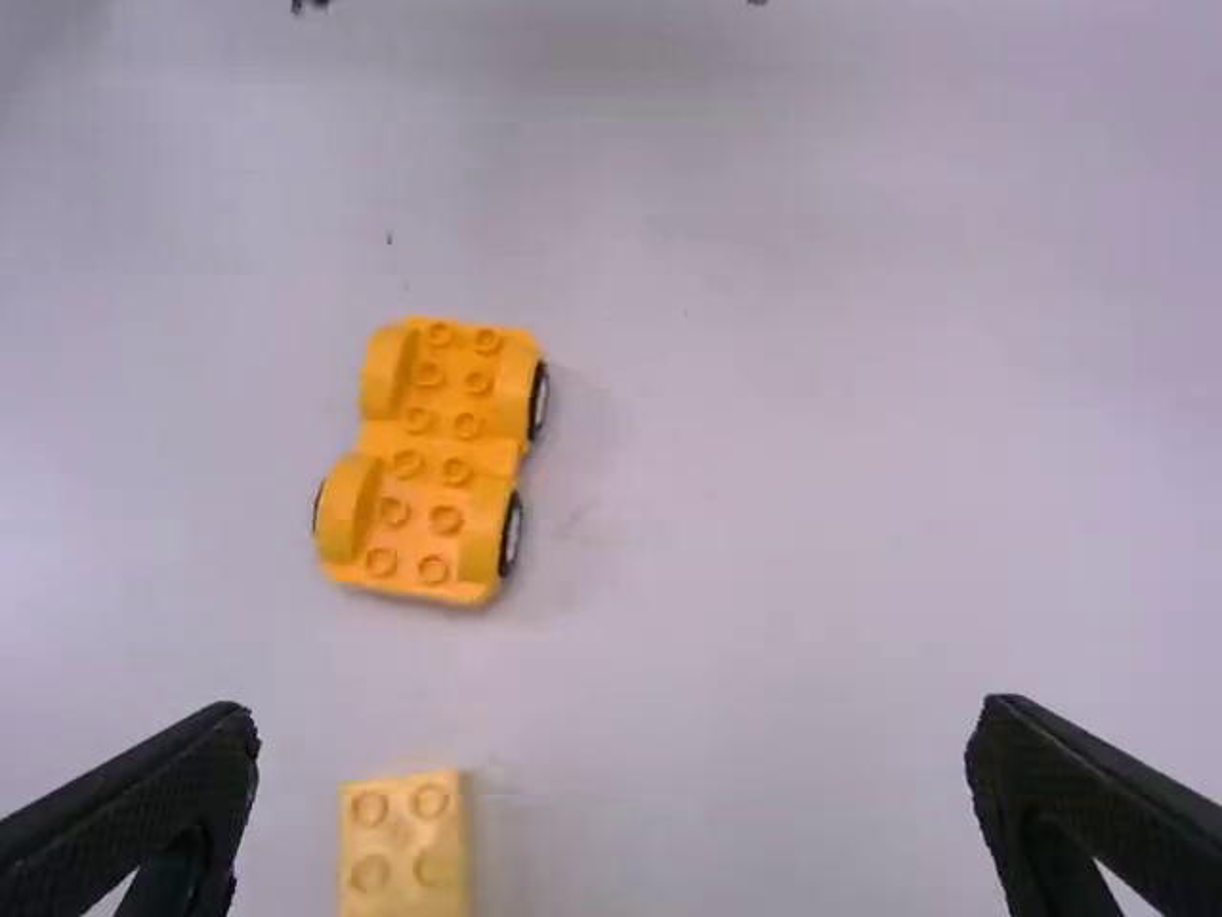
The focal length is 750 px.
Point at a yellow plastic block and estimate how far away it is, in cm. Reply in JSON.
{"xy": [405, 860], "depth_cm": 19.5}
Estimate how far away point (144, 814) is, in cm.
7.4
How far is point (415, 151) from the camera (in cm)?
30.8
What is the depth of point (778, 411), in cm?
27.2
